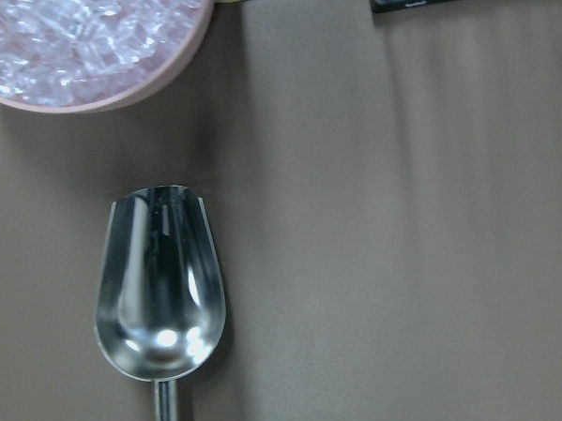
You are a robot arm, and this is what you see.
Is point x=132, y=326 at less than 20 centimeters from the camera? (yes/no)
no
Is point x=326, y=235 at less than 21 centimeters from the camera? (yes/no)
no
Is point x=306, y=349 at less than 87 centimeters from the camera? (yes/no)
yes
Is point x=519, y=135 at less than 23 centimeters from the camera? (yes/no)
no
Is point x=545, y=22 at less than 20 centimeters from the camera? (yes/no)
no
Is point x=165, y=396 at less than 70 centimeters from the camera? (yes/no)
yes
